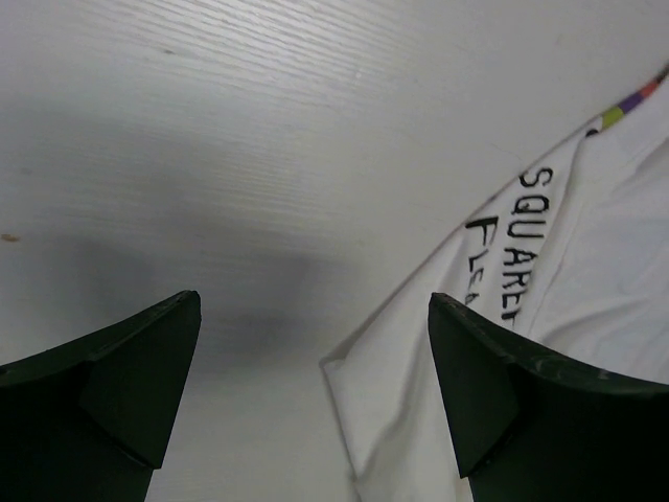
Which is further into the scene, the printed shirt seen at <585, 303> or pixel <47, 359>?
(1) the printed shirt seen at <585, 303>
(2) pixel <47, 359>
(1)
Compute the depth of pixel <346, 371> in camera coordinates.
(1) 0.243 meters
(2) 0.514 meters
(1)
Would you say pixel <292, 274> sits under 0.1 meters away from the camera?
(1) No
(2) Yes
(1)
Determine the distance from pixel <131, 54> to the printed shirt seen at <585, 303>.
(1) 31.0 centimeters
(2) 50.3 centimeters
(1)
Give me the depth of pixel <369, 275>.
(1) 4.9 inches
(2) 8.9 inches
(2)
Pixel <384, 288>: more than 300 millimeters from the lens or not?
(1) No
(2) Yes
(1)
